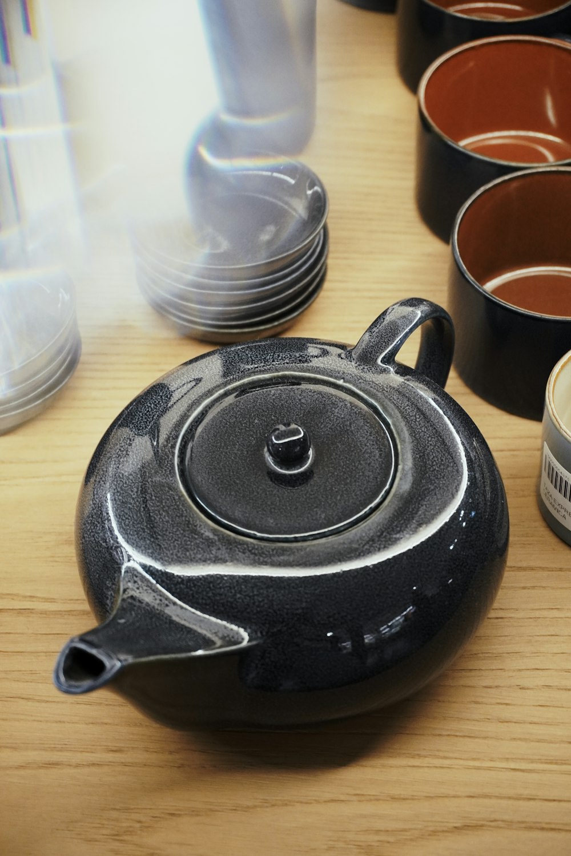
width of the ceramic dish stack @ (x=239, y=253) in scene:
11.0 cm.
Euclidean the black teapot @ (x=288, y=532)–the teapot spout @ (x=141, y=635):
7.0 cm.
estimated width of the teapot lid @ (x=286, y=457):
8.7 cm.
